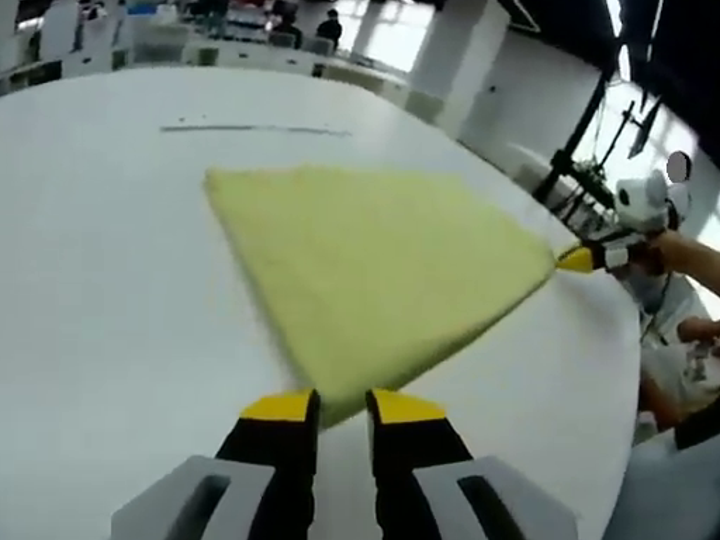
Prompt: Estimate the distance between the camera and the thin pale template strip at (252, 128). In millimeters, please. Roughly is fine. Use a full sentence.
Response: The camera is separated from the thin pale template strip at (252, 128) by 347 mm.

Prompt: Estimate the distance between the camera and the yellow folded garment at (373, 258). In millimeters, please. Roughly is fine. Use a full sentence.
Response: From the viewpoint of this photo, the yellow folded garment at (373, 258) is 218 mm away.

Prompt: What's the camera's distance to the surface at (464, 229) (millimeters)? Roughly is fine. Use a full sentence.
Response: The surface at (464, 229) appears at a camera distance of 314 mm.

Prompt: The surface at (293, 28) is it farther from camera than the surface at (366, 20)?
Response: no

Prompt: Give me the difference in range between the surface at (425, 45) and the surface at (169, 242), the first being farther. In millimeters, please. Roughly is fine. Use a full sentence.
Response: The surface at (425, 45) sits deeper in the scene than the surface at (169, 242), by 3440 mm.

